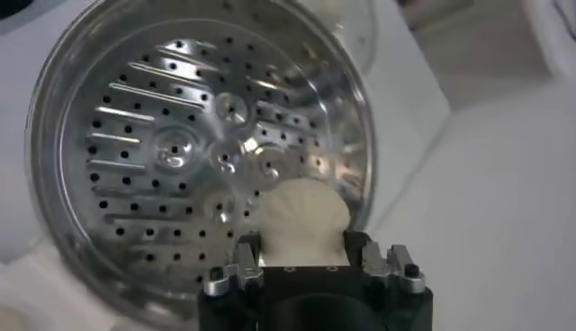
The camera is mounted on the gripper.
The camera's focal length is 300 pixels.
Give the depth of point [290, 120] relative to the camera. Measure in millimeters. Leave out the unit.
353
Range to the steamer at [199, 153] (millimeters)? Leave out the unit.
300
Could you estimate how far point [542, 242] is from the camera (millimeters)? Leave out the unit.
402
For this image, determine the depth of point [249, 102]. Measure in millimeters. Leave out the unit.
330
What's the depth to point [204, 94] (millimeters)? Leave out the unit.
305
